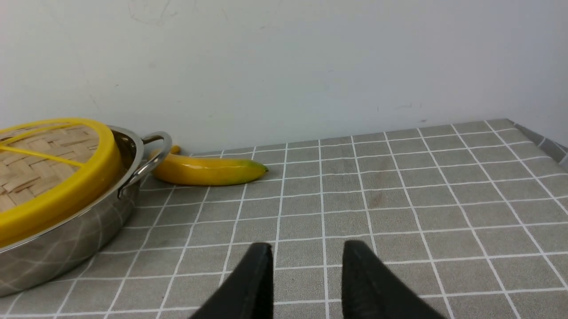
[request] Estimate the distance between the camera and pixel (33, 214).
[reply] Estimated at 356 millimeters.
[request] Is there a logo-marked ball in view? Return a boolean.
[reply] False
[request] closest to cam between pixel (11, 40) and the pot?
[reply] That's the pot.
